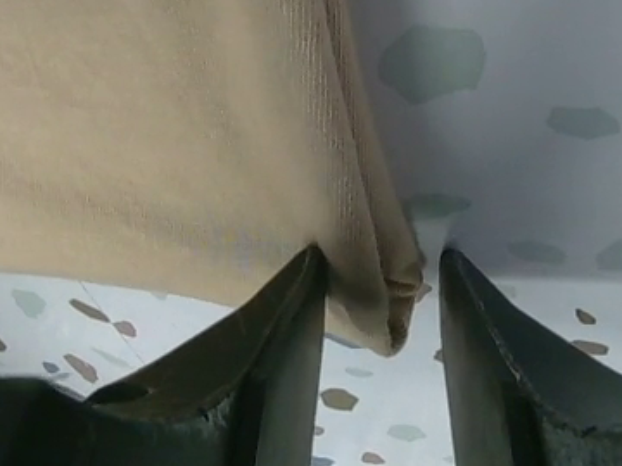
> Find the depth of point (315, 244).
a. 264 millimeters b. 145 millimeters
b.
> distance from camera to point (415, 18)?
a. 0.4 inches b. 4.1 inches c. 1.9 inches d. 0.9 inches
b.
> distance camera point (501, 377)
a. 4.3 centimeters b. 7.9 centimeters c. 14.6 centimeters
b.
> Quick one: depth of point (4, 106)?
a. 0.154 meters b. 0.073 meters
a.
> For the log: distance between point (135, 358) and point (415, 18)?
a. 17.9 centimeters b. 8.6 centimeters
a.
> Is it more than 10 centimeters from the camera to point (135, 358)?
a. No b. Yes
b.
